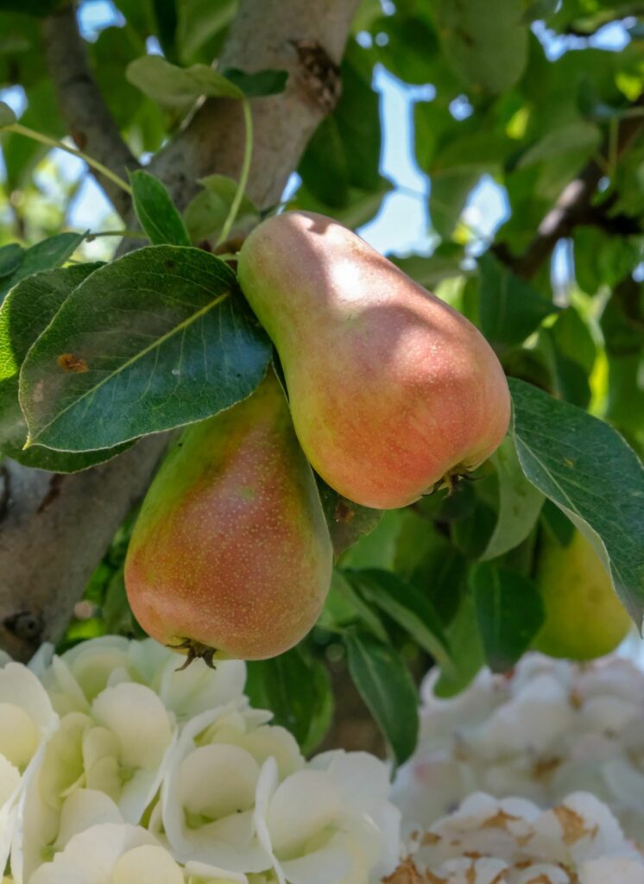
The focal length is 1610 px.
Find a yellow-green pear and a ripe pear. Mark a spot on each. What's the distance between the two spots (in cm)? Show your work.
Yellow-green pear: at (577, 602), depth ~ 72.6 cm
Ripe pear: at (370, 363), depth ~ 42.7 cm
Difference in the image plane ~ 13.8 cm
Depth difference = 72.6 - 42.7 = 29.9 cm
Total distance = sqrt(difference in the image plane**2 + depth difference**2) = sqrt(13.8**2 + 29.9**2) = 32.9 cm
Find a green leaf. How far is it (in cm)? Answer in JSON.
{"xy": [142, 352], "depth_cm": 46.7}
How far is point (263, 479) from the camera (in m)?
0.463
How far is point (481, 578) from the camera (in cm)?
69.1
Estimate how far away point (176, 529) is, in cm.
45.6
